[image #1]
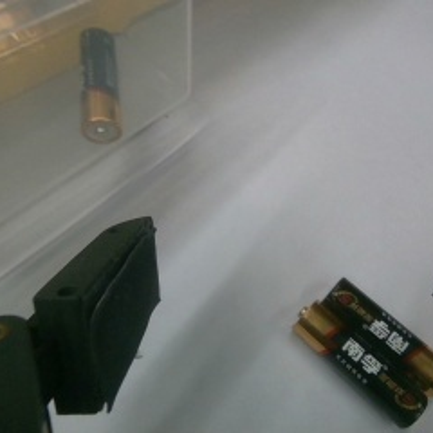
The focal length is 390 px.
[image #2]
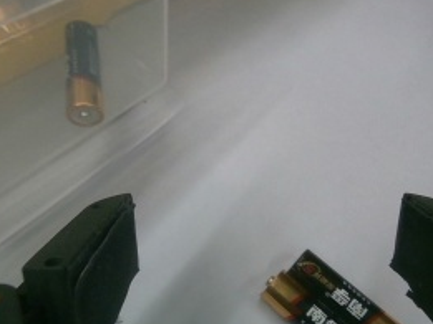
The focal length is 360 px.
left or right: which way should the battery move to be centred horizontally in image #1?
Right.
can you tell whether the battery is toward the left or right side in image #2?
Left.
